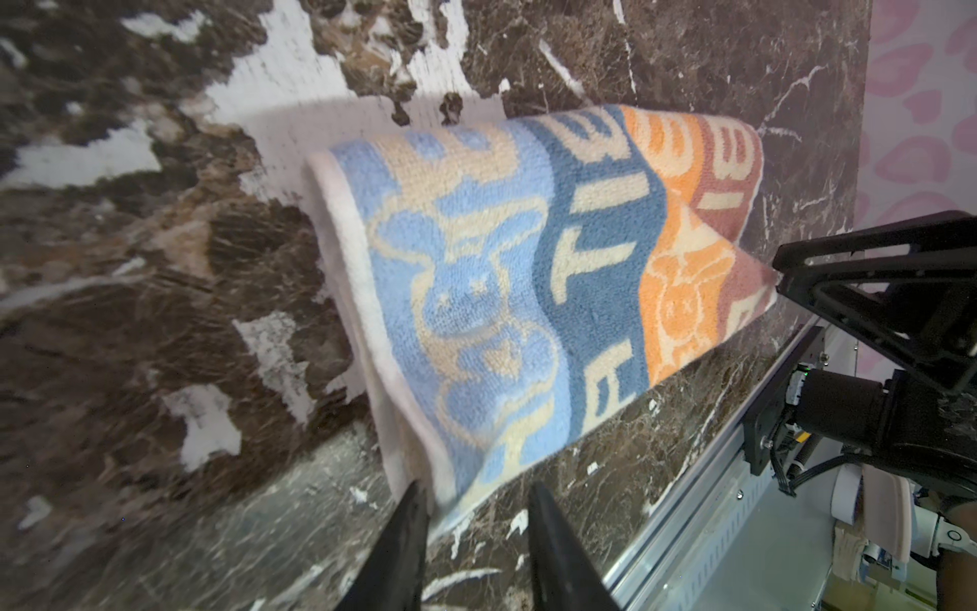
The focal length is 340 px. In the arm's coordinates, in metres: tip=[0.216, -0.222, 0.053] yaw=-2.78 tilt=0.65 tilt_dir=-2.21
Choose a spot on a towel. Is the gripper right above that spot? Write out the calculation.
Towel: pixel (537, 268)
Spot straight below the gripper: (460, 490)
Offset right in the image ≈ 0.040 m
Offset up in the image ≈ 0.059 m
Image right, in the arm's axes = (cos(yaw), sin(yaw)) = (cos(-2.78), sin(-2.78)) = (-0.935, -0.354)
Image up, in the arm's axes = (-sin(yaw), cos(yaw)) = (0.354, -0.935)
Move = offset right × image right + offset up × image up = 0.040 × (-0.935, -0.354) + 0.059 × (0.354, -0.935) = (-0.017, -0.069) m
New position = tip + move = (0.216, -0.222) + (-0.017, -0.069) = (0.199, -0.291) m
Distance to move = √((-0.017)² + (-0.069)²) = 0.071 m
Lined up (within 0.02 m)? 0.071 ≥ 0.02, so no
